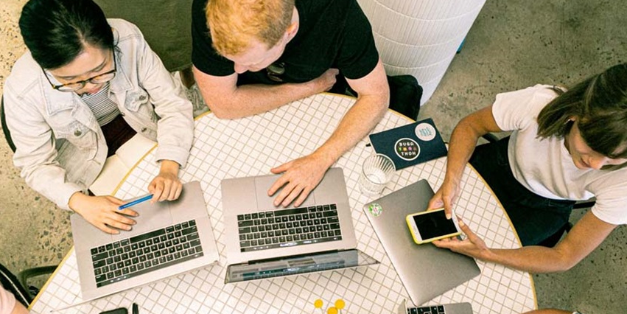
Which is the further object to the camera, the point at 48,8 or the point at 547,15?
the point at 547,15

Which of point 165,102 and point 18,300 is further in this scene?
point 165,102

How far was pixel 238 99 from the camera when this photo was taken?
4.94 ft

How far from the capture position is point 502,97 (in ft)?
4.97

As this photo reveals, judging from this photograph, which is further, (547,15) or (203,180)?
(547,15)

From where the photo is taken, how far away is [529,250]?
4.58 ft

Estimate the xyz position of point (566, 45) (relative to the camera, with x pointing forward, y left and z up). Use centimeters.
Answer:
(279, -147, 65)

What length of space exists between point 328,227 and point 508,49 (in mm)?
1942

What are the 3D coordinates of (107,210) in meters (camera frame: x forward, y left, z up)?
(1.31, 0.57, -0.15)

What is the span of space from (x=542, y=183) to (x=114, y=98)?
1452 mm

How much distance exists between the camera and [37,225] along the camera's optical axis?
213 cm

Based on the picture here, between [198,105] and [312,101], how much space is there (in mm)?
497

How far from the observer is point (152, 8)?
1560 millimetres

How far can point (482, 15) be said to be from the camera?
111 inches

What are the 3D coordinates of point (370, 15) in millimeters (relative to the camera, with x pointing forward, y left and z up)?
(1913, -226, 568)

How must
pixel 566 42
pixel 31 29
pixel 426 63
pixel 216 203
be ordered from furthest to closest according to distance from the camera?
pixel 566 42 → pixel 426 63 → pixel 216 203 → pixel 31 29

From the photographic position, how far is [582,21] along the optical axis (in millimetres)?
2862

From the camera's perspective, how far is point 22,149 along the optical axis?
1.40m

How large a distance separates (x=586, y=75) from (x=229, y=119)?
2.17 metres

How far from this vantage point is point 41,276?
2.03m

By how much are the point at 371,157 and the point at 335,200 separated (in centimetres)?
18

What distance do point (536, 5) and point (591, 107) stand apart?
1.91m

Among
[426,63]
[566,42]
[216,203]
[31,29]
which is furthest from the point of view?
[566,42]
